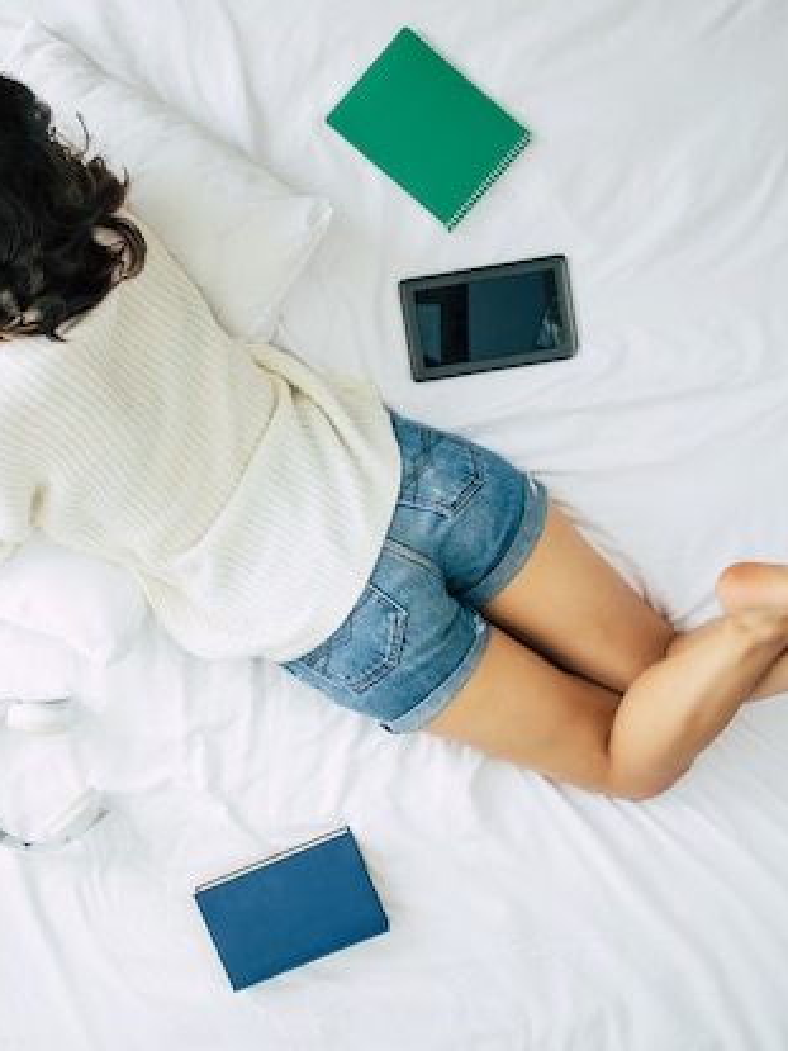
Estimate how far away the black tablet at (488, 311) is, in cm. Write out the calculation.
Edge pixels: (404, 332), (574, 305)
True span ≈ 21.2 cm
Span in the image = sqrt((574 - 404)^2 + (332 - 305)^2) = 172 px
Focal length ≈ 1100 px
Distance from the camera = focal length * true span / span in the image = 1100 * 21.2 / 172 = 135.6 cm
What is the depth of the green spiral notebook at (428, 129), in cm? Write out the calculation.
Edge pixels: (364, 71), (493, 185)
True span ≈ 21.5 cm
Span in the image = sqrt((493 - 364)^2 + (185 - 71)^2) = 172 px
Distance from the camera = focal length * true span / span in the image = 1100 * 21.5 / 172 = 137.5 cm
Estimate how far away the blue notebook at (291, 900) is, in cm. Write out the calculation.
Edge pixels: (210, 941), (371, 876)
True span ≈ 20.6 cm
Span in the image = sqrt((371 - 210)^2 + (941 - 876)^2) = 174 px
Distance from the camera = focal length * true span / span in the image = 1100 * 20.6 / 174 = 130.2 cm
